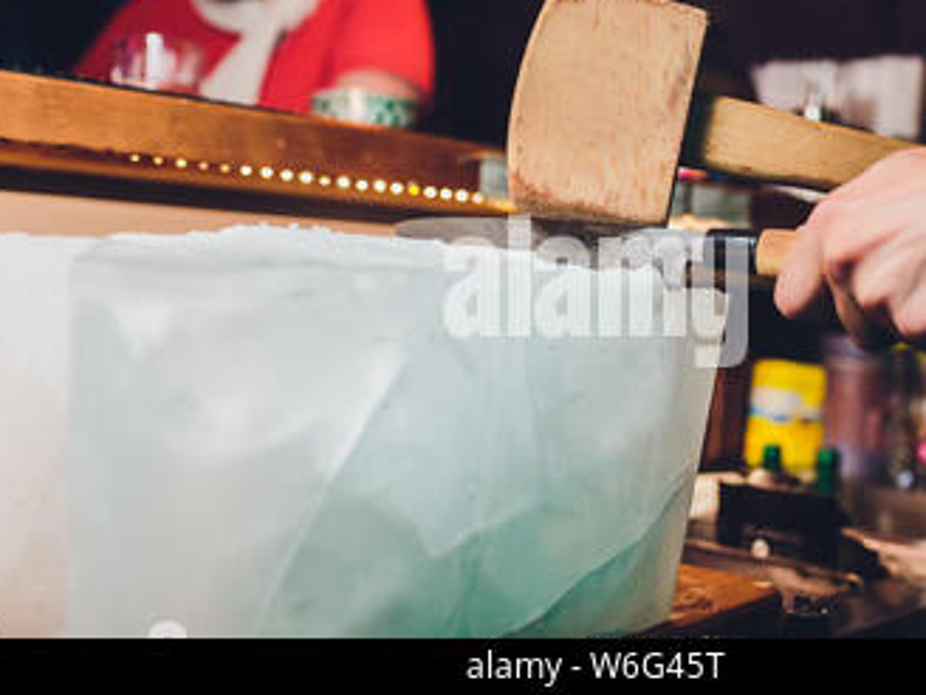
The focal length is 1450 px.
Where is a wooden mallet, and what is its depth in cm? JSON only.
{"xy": [650, 117], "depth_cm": 74.8}
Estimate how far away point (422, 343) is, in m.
0.653
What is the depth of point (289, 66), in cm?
190.7
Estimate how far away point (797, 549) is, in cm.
113.4
